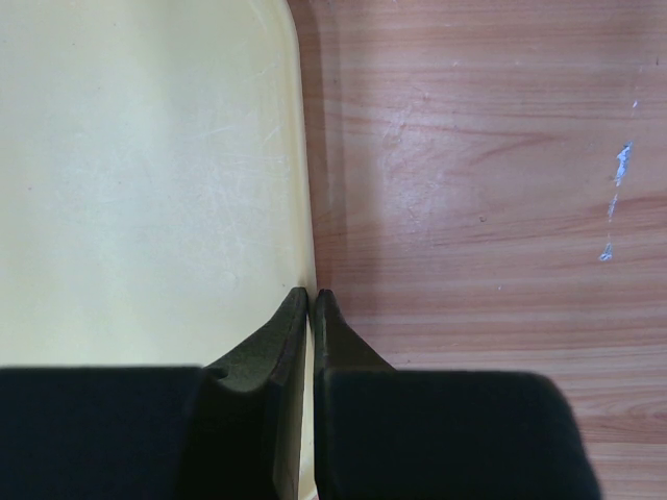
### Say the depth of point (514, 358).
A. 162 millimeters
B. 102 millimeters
A

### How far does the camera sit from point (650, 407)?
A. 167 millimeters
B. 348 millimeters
A

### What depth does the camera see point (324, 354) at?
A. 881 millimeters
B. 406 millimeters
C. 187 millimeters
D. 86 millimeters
D

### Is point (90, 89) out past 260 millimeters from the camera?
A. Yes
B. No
B

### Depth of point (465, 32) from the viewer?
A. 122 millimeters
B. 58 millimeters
A

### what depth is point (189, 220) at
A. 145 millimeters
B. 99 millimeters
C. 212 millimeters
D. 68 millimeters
A

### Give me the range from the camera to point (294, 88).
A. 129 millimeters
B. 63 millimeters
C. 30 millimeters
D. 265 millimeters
A

